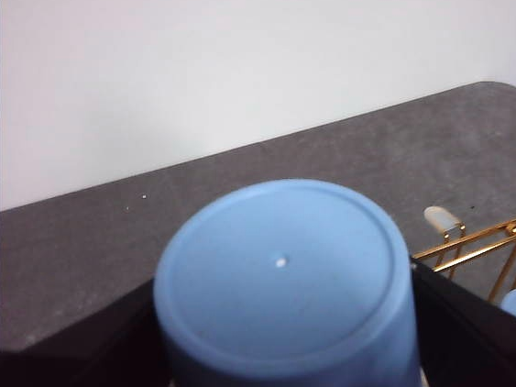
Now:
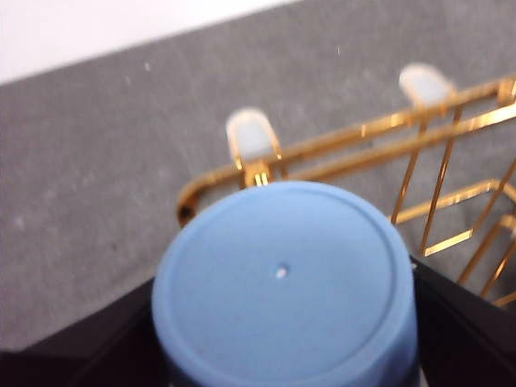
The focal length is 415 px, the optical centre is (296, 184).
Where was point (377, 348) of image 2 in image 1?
moved
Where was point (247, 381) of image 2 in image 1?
moved
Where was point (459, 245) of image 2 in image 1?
hidden
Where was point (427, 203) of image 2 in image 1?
hidden
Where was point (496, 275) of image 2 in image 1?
hidden
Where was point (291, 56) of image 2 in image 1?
hidden
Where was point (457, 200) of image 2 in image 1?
hidden
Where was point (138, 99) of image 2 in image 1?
[136, 225]
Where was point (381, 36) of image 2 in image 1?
[336, 174]
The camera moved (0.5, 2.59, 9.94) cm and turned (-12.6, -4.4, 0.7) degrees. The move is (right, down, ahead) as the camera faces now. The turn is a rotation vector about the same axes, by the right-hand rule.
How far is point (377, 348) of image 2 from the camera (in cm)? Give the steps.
Same point in image 1: it moved, so can't triangulate
Estimated depth ≈ 7.6 cm
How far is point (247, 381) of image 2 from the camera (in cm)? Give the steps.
Same point in image 1: it moved, so can't triangulate
Estimated depth ≈ 7.3 cm
